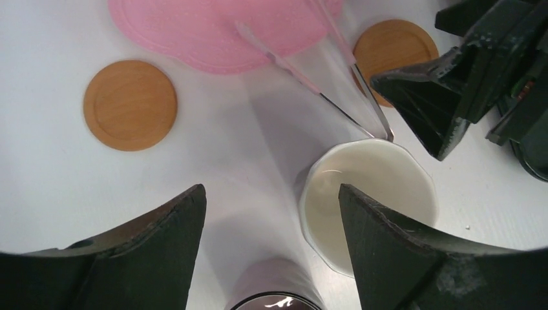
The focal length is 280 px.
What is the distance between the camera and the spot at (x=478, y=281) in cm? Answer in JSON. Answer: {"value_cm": 5.2}
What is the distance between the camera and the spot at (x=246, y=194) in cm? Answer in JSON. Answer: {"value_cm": 27.3}
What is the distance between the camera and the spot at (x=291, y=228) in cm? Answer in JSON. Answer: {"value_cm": 27.2}
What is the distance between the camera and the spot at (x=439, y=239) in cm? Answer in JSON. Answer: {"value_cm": 7.3}
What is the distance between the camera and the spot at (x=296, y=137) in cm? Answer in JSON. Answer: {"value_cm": 27.6}
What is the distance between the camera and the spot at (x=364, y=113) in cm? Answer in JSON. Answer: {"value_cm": 27.9}
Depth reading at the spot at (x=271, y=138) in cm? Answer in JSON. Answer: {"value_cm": 27.6}
